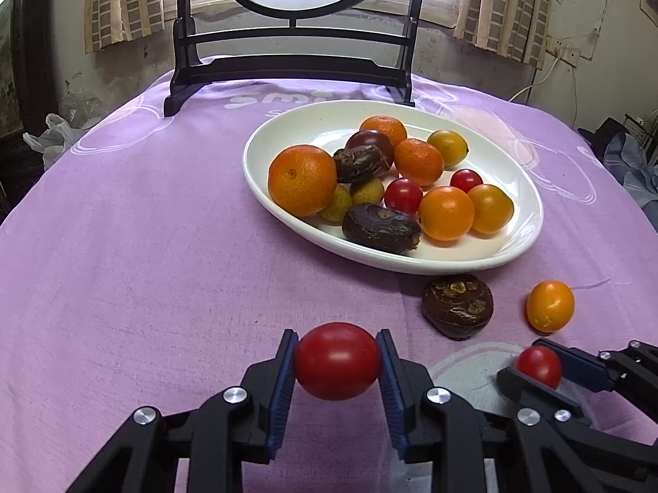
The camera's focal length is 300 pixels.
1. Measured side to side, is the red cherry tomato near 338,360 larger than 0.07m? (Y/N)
N
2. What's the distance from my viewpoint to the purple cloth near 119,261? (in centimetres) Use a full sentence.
Measured from the camera, the purple cloth near 119,261 is 17.3cm away.
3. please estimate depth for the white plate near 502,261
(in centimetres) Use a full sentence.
The distance between the lens and the white plate near 502,261 is 15.9cm.
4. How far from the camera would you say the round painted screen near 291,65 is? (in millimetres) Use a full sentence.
Measured from the camera, the round painted screen near 291,65 is 377mm away.
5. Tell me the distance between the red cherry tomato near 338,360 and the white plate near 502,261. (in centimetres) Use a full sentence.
Between the red cherry tomato near 338,360 and the white plate near 502,261, the distance is 12.0cm.
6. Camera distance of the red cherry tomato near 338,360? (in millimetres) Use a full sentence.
The red cherry tomato near 338,360 appears at a camera distance of 98mm.
